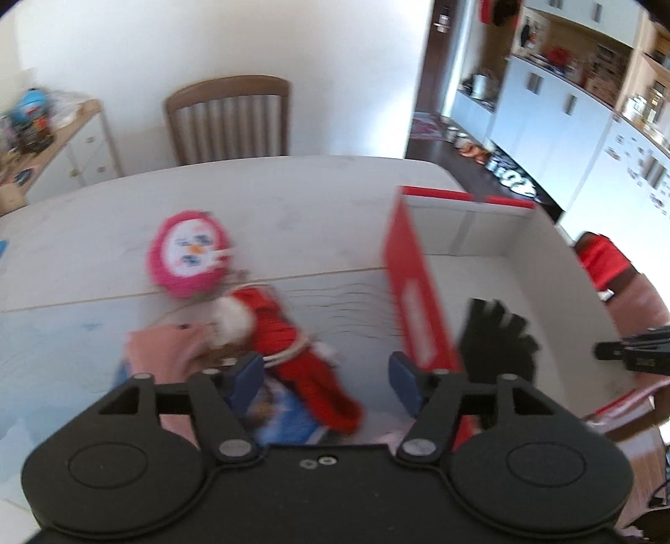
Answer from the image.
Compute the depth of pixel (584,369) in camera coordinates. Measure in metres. 0.255
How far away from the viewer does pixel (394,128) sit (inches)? 48.2
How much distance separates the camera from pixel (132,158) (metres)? 1.035
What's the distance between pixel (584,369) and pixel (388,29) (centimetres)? 121.6
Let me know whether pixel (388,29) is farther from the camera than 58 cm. yep
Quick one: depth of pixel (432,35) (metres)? 2.064
